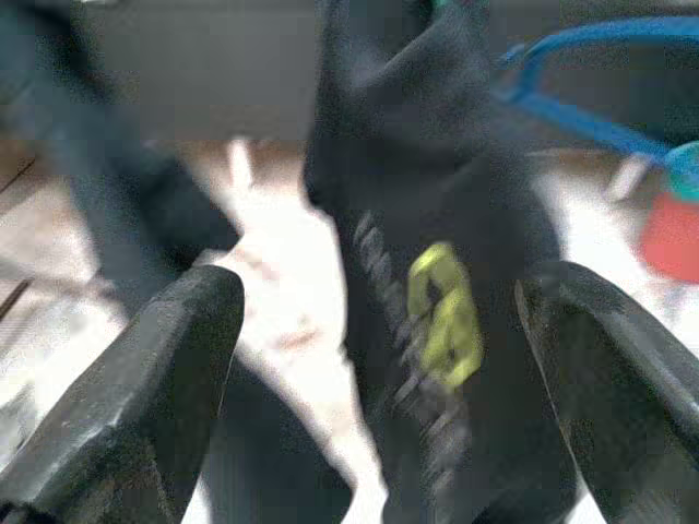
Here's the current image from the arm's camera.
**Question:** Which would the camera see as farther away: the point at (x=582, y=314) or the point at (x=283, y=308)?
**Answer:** The point at (x=283, y=308)

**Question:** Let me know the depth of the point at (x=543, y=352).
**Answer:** 8.9 centimetres

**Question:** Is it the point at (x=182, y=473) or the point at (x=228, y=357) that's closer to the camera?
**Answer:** The point at (x=182, y=473)

